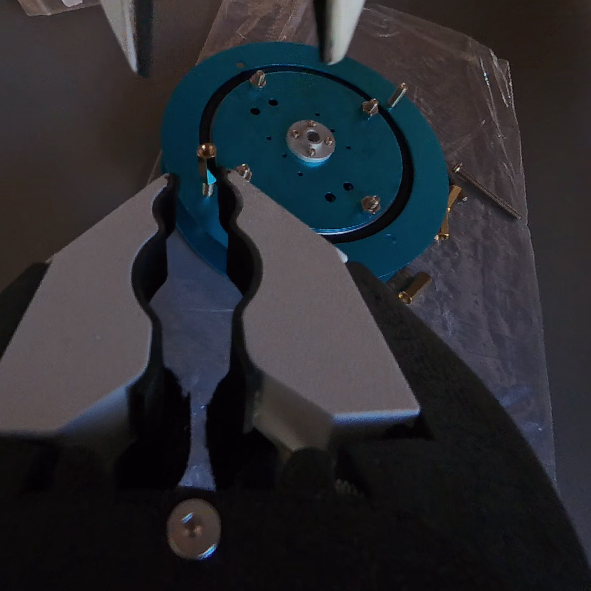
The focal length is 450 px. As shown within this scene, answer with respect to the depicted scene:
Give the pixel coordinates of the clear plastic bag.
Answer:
[466,89]

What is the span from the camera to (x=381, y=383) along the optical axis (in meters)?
0.078

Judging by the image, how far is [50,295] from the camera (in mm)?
80

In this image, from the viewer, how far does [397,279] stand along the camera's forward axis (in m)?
0.203

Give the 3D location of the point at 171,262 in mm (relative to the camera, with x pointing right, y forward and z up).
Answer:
(-50, 171, 14)

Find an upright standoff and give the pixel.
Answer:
(207, 179)

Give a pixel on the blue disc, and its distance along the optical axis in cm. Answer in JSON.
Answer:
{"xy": [334, 175], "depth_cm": 17.8}

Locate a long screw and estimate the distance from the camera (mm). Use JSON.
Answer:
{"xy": [489, 194], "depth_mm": 231}

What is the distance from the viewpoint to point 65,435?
0.062 metres

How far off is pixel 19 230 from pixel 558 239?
241mm

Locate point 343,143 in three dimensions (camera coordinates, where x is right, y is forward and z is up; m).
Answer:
(0.019, 0.185, 0.065)

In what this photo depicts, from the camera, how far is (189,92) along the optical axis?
0.558ft

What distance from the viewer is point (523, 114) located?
0.265 m

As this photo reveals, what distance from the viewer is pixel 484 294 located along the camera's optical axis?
214 mm

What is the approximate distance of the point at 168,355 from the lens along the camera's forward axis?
0.526ft

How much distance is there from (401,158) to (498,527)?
0.504 ft
